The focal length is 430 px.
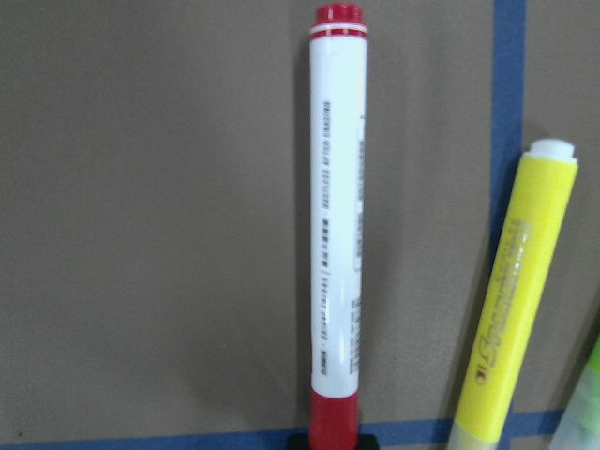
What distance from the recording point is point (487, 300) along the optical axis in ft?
0.468

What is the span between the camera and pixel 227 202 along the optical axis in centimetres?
14.1

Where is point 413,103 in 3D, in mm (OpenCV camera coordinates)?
(35, -38, 135)

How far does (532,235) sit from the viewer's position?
0.131 meters

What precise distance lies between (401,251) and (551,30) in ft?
0.266

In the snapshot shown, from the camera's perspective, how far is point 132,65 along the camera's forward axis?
131 millimetres

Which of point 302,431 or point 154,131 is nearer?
point 154,131

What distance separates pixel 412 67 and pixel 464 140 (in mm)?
28

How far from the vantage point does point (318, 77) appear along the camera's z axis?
0.384ft

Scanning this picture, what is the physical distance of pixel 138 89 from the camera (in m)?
0.132

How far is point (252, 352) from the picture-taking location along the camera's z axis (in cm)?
15.3

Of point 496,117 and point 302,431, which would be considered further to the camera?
point 302,431

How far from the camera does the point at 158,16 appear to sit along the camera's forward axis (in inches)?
5.04

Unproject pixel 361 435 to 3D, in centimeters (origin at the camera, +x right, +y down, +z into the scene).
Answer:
(2.1, 7.0, 14.7)

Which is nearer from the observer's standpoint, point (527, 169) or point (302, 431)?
point (527, 169)

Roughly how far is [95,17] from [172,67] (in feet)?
0.085

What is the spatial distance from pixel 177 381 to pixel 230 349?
0.88 inches

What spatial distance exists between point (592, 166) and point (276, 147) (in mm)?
103

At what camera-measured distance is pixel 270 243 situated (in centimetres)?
14.4

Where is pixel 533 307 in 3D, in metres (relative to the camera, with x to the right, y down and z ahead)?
(0.073, 0.025, 0.136)

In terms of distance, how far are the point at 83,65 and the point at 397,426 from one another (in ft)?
0.527
